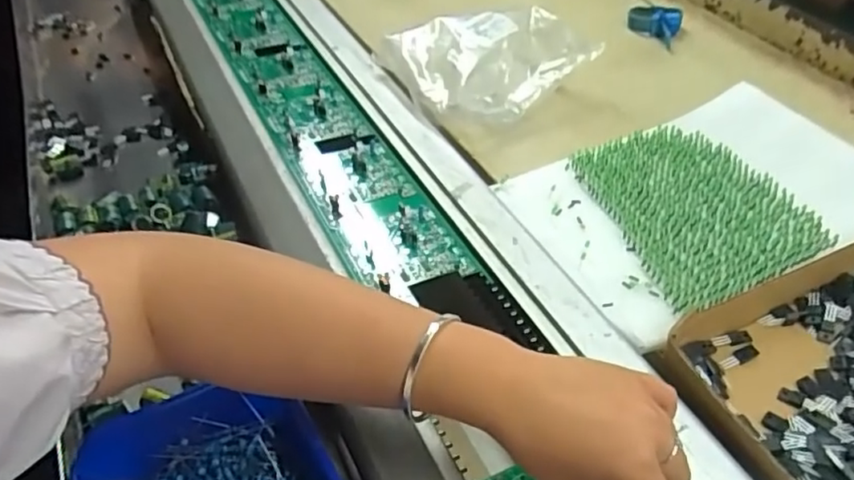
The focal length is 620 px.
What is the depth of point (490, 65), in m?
0.60
